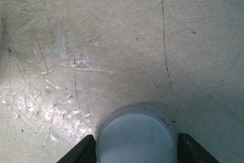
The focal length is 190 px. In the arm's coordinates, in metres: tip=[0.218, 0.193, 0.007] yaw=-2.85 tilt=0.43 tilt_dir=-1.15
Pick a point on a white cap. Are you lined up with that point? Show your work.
White cap: at (135, 153)
Where the gripper would land: (137, 144)
Offset right in the image: about 0.000 m
Offset up in the image: about -0.001 m
Image right, in the arm's axes = (cos(yaw), sin(yaw)) = (cos(-2.85), sin(-2.85)) = (-0.958, -0.287)
Image up, in the arm's axes = (-sin(yaw), cos(yaw)) = (0.287, -0.958)
Move = offset right * image right + offset up * image up = 0.000 * (-0.958, -0.287) + (-0.001) * (0.287, -0.958) = (0.000, 0.001) m
Goal = tip + move = (0.218, 0.193) + (0.000, 0.001) = (0.218, 0.194) m
Length of the move = sqrt(0.000^2 + 0.001^2) = 0.001 m
Lined up (within 0.02 m)? 0.001 < 0.02, so yes
